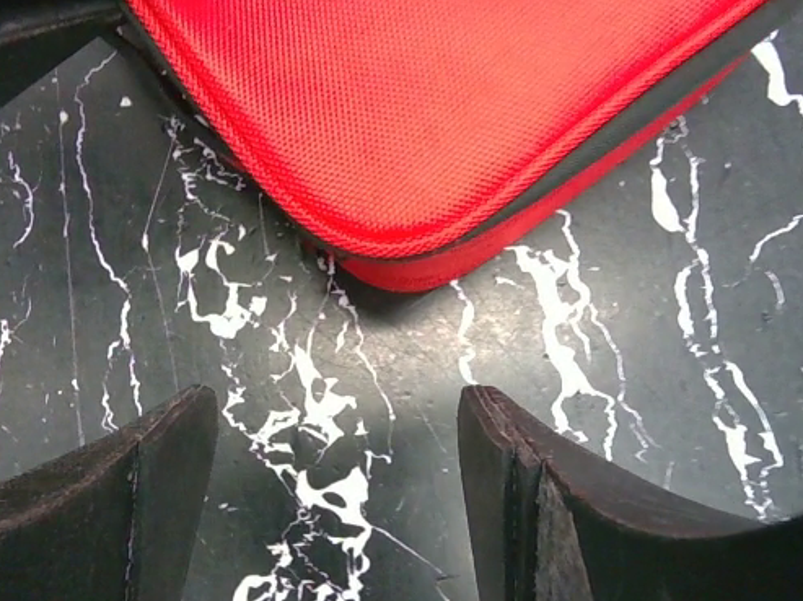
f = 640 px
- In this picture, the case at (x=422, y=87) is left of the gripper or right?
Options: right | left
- right
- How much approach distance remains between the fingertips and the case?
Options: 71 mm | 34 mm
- 71 mm
